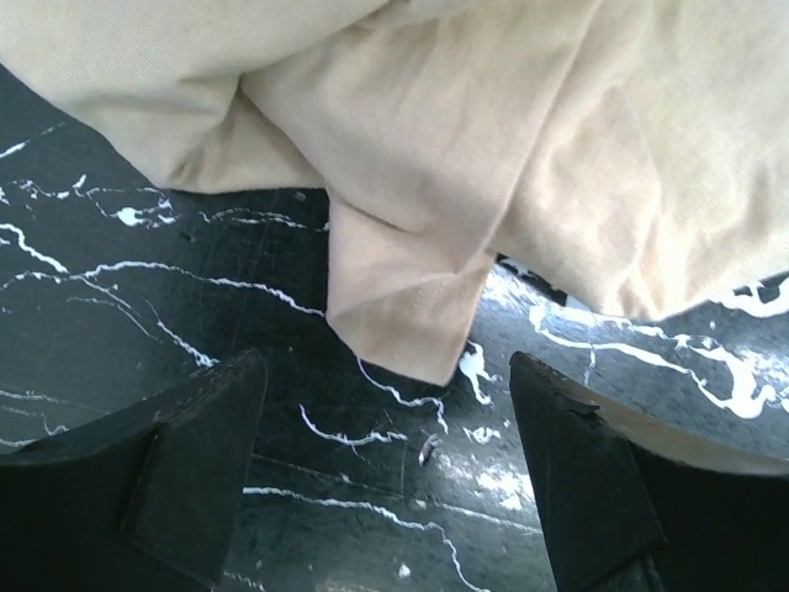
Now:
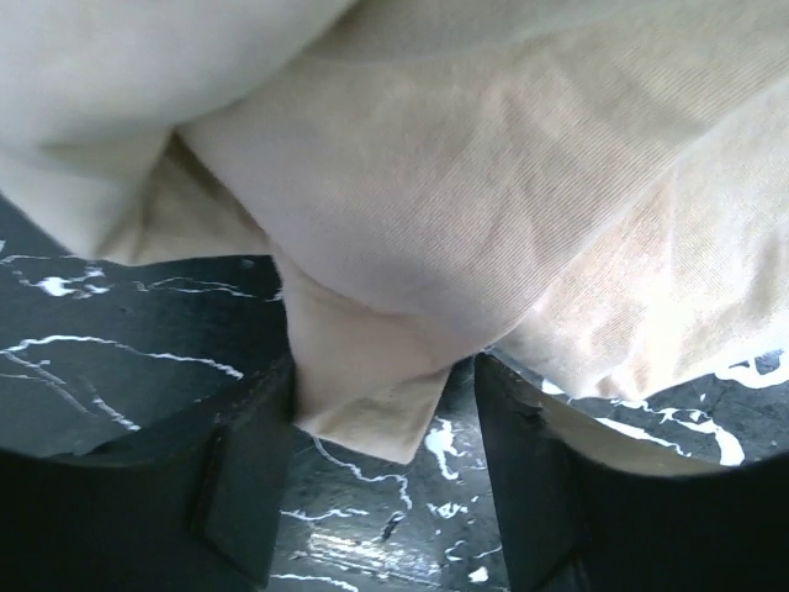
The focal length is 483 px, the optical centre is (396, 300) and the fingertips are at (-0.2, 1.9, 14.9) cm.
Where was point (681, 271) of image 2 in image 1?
[682, 193]
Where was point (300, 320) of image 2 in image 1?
[337, 241]
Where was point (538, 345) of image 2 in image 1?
[549, 245]
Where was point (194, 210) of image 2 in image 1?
[253, 146]
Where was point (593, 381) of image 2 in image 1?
[611, 286]
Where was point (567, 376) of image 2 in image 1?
[583, 279]
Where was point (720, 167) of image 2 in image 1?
[710, 98]
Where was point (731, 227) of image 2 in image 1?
[724, 153]
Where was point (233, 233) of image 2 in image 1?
[287, 167]
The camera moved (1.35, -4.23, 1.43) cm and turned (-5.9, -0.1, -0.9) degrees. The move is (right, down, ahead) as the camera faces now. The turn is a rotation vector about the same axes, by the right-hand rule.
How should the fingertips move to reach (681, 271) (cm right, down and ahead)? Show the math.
Match in image 1: (682, 193)
Lens distortion: small
Corrected for the turn = (682, 193) rotated by (5.9, 0.1, 0.9) degrees = (693, 144)
Parallax in y = 144 - 271 = -127 px
Pixels from centre = 144 - 300 = -156 px
Depth = (focal length * move down - pixels from centre * move ahead) / parallax = (483 * (-4.23) - (-156) * 1.43) / (-127) = (-2043.09 - (-223.08)) / (-127) = -1820.01 / (-127) = 14.3 cm
Right of the camera = (x - centre x) * depth / focal length = (681 - 396) * 14.3 / 483 = 8.4 cm
Down from the camera = (y - centre y) * depth / focal length = (271 - 300) * 14.3 / 483 = -0.9 cm
Offset = (right, down, depth) - fingertips = (8.4, -0.9, 14.3) - (-0.2, 1.9, 14.9) = (8.6, -2.8, -0.6) cm
Would closing now pinch that exact spot? no
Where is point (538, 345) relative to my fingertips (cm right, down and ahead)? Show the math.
Match in image 1: (549, 245)
Lens distortion: small
Corrected for the turn = (549, 245) rotated by (5.9, 0.1, 0.9) degrees = (554, 196)
Parallax in y = 196 - 345 = -149 px
Pixels from centre = 196 - 300 = -104 px
Depth = (focal length * move down - pixels from centre * move ahead) / parallax = (483 * (-4.23) - (-104) * 1.43) / (-149) = (-2043.09 - (-148.72)) / (-149) = -1894.37 / (-149) = 12.7 cm
Right of the camera = (x - centre x) * depth / focal length = (538 - 396) * 12.7 / 483 = 3.7 cm
Down from the camera = (y - centre y) * depth / focal length = (345 - 300) * 12.7 / 483 = 1.2 cm
Offset = (right, down, depth) - fingertips = (3.7, 1.2, 12.7) - (-0.2, 1.9, 14.9) = (3.9, -0.7, -2.2) cm
Would closing now pinch that exact spot? no
